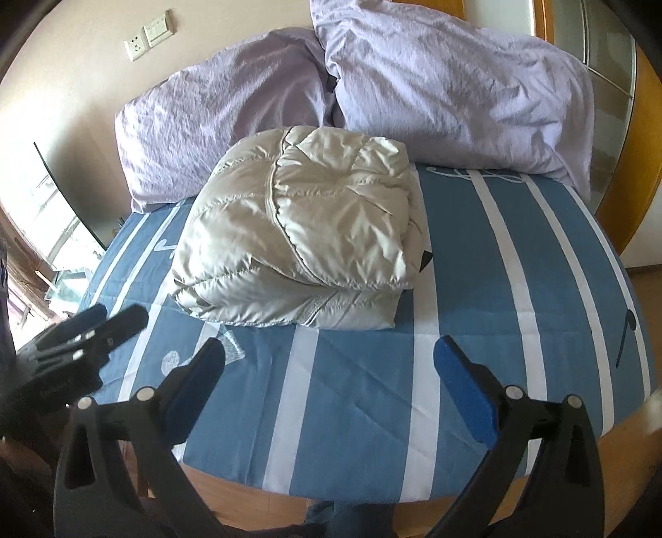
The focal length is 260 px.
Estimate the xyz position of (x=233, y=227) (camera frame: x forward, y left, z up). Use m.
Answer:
(0.225, 0.091, 0.039)

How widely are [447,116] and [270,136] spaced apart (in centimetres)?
29.9

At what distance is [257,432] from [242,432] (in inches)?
0.70

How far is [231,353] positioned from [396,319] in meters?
0.194

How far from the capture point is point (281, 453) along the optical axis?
0.194 m

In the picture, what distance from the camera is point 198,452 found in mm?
196

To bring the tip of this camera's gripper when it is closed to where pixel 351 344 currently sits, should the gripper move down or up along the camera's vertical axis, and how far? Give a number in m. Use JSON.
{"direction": "down", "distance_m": 0.044}

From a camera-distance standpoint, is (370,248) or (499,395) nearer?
(499,395)

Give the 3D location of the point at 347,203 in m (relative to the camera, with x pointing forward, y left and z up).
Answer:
(0.218, -0.016, 0.058)

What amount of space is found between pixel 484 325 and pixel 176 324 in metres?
0.401

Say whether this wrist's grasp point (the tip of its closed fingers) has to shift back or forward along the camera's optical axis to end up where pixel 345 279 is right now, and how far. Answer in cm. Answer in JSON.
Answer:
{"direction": "forward", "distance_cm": 7.4}

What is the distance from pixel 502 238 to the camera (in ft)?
1.006

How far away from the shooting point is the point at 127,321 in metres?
0.113

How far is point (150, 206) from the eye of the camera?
0.523 m

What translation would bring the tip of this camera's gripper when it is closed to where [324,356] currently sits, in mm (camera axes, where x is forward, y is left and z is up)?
(126, 6, -57)

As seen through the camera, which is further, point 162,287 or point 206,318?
point 162,287

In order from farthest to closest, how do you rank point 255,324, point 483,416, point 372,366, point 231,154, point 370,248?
point 231,154, point 255,324, point 372,366, point 370,248, point 483,416

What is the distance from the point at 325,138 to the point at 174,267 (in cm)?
23.9

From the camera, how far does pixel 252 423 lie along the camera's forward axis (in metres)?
0.217

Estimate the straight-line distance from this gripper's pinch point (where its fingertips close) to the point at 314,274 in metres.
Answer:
0.084

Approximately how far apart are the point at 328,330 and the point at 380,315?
0.207 feet

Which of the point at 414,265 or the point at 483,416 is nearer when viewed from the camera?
the point at 483,416

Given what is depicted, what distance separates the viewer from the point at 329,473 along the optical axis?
0.177 meters

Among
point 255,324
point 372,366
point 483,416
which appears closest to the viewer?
point 483,416

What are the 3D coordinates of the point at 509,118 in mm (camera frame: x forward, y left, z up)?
(327, -345, 288)

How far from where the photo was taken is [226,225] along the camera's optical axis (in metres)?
0.230

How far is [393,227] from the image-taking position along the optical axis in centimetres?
20.2
